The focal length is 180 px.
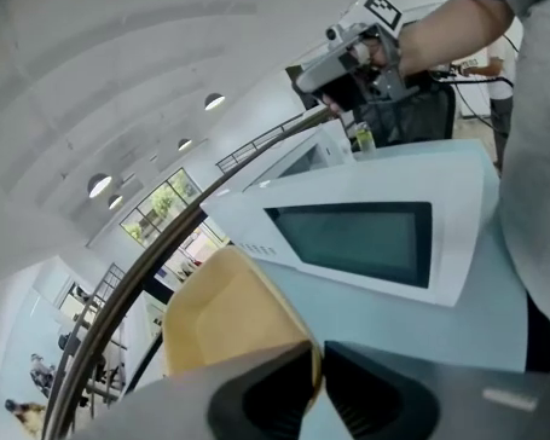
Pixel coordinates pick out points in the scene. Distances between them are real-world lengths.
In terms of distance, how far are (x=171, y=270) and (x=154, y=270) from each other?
26.670ft

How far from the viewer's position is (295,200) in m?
0.277

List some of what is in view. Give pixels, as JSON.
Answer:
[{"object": "container", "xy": [230, 308]}]

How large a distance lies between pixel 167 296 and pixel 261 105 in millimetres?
6038

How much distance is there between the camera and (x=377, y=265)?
0.255m

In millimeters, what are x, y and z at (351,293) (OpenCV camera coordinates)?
(157, 151, 336)

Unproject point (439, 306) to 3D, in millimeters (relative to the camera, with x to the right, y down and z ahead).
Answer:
(273, 137, 207)

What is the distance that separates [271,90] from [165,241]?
18.324 feet

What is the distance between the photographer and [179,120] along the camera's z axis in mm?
5905

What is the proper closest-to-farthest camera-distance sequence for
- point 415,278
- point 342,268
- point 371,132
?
point 415,278, point 342,268, point 371,132

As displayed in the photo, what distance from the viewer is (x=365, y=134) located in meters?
0.748

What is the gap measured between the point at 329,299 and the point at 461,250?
0.909 feet

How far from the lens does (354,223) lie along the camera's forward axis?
22.9cm

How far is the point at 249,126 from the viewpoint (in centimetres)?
614.6

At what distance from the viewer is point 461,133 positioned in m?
0.569

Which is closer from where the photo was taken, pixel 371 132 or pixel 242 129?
pixel 371 132

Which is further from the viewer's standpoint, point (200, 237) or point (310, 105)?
point (200, 237)

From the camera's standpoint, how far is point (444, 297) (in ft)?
0.632
